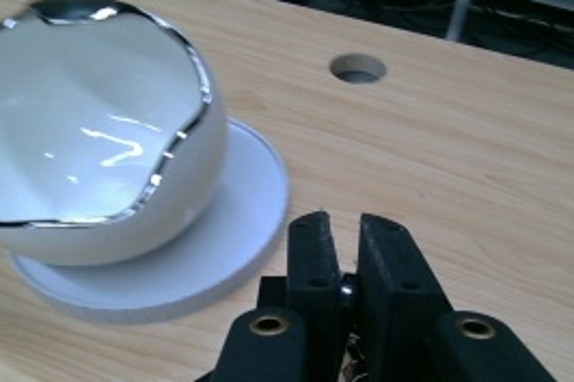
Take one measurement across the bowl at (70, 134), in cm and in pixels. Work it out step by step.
Actual span ~ 12.5 cm
Opposite edges: (16, 253), (137, 10)
Apparent span = sqrt((137 - 16)**2 + (253 - 10)**2) = 271 px
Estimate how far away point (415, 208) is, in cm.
30.1
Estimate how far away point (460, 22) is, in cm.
149.4
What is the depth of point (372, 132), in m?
0.35
